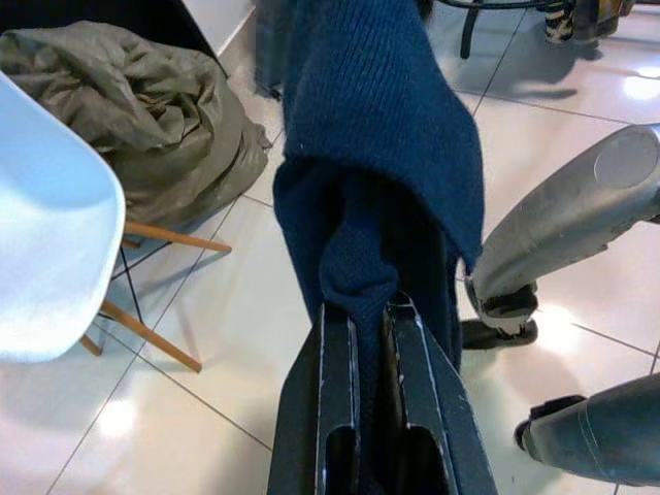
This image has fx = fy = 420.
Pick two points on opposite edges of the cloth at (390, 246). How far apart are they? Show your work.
True span ≈ 5.3 cm
Endpoints: (288, 246), (480, 246)
Apparent span = 480 - 288 = 192 px
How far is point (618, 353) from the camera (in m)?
0.835
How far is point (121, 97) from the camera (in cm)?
91.8
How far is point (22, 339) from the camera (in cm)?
77.3
